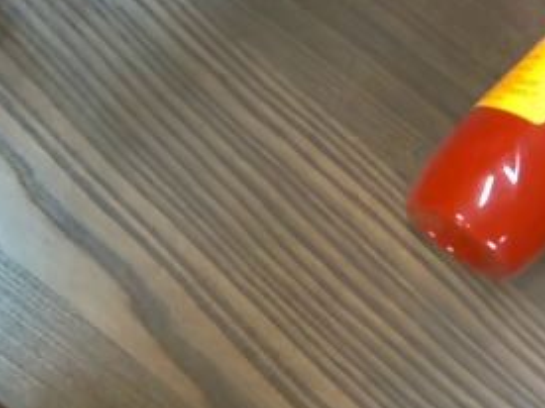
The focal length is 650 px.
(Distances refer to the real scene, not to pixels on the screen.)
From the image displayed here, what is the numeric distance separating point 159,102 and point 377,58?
0.105 m

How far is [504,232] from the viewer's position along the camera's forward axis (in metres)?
0.262

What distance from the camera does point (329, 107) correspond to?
0.312 metres

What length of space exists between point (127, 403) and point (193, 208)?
104mm

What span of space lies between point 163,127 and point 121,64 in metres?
0.036

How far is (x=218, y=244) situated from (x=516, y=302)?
147 mm

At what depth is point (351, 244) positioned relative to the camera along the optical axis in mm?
315

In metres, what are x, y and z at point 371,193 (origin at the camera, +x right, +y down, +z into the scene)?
(0.046, -0.005, 0.315)

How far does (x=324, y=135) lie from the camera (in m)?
0.313

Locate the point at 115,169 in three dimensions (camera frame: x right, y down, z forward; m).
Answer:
(-0.077, -0.017, 0.310)

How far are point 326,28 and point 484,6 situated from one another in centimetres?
7.4

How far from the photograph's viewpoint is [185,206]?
311 mm

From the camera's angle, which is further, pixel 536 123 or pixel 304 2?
pixel 304 2

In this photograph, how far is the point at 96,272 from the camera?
311 mm

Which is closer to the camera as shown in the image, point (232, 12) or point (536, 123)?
point (536, 123)

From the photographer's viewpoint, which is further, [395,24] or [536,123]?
[395,24]

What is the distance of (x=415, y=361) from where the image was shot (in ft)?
1.045

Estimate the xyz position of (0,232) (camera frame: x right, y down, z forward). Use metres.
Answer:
(-0.135, 0.014, 0.309)

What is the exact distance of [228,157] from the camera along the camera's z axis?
12.26 inches

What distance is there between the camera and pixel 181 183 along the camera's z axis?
1.020 feet

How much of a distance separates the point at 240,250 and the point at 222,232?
0.012m
